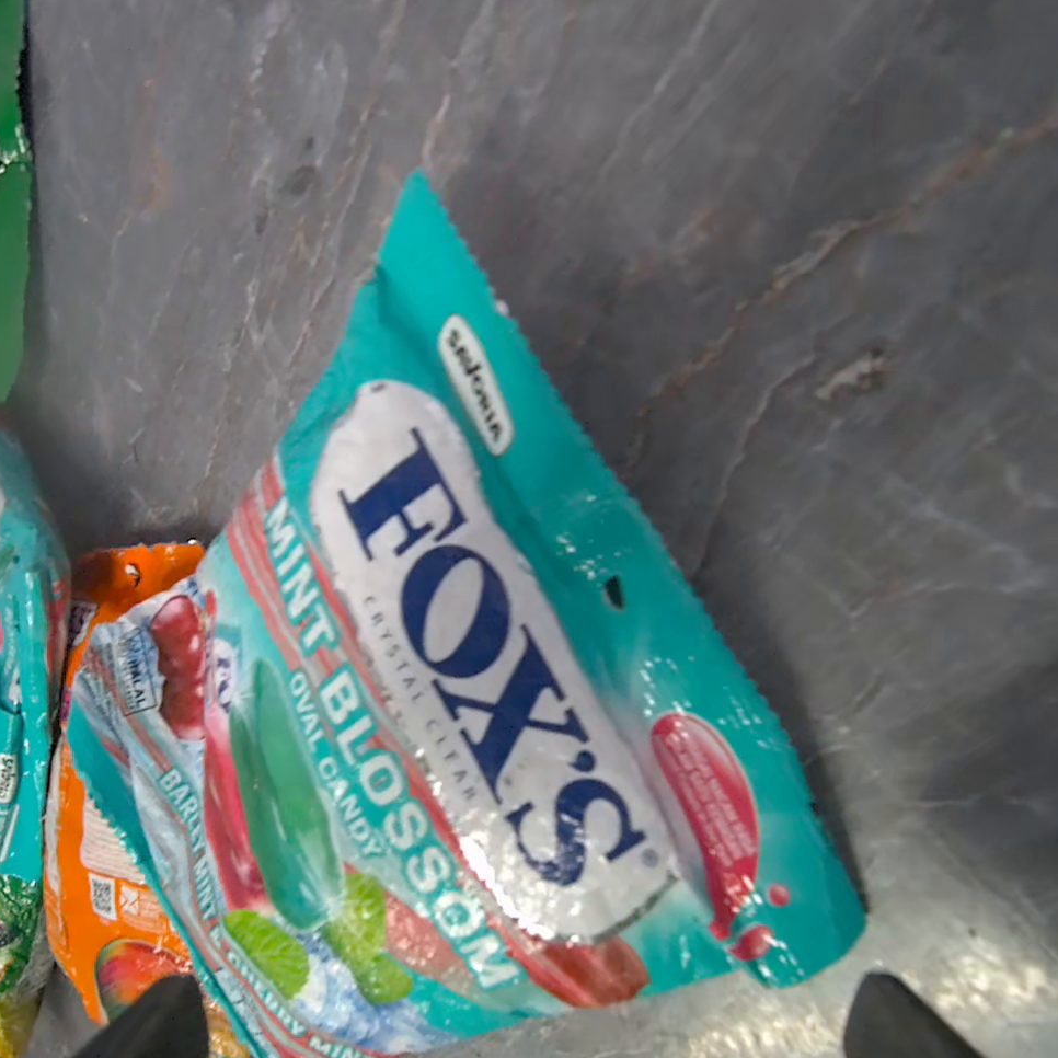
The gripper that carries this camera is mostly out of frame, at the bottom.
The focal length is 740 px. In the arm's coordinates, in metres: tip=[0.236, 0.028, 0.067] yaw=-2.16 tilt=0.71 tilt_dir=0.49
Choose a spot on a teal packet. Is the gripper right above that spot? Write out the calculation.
Teal packet: pixel (472, 818)
Going straight down, the gripper lands at: (633, 904)
Offset right in the image ≈ -0.027 m
Offset up in the image ≈ 0.010 m
Image right, in the arm's axes = (cos(yaw), sin(yaw)) = (cos(-2.16), sin(-2.16)) = (-0.556, -0.831)
Image up, in the arm's axes = (-sin(yaw), cos(yaw)) = (0.831, -0.556)
Move = offset right × image right + offset up × image up = -0.027 × (-0.556, -0.831) + 0.010 × (0.831, -0.556) = (0.023, 0.017) m
Target = tip + move = (0.236, 0.028) + (0.023, 0.017) = (0.259, 0.045) m
Distance to move = √(0.023² + 0.017²) = 0.029 m
Lined up (within 0.02 m)? 0.029 ≥ 0.02, so no
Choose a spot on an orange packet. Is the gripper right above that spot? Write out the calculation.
Orange packet: pixel (114, 941)
Going straight down, the gripper lands at: (633, 904)
Offset right in the image ≈ -0.166 m
Offset up in the image ≈ -0.064 m
Image right, in the arm's axes = (cos(yaw), sin(yaw)) = (cos(-2.16), sin(-2.16)) = (-0.556, -0.831)
Image up, in the arm's axes = (-sin(yaw), cos(yaw)) = (0.831, -0.556)
Move = offset right × image right + offset up × image up = -0.166 × (-0.556, -0.831) + (-0.064) × (0.831, -0.556) = (0.039, 0.174) m
Target = tip + move = (0.236, 0.028) + (0.039, 0.174) = (0.275, 0.202) m
Distance to move = √(0.039² + 0.174²) = 0.178 m
Lined up (within 0.02 m)? 0.178 ≥ 0.02, so no
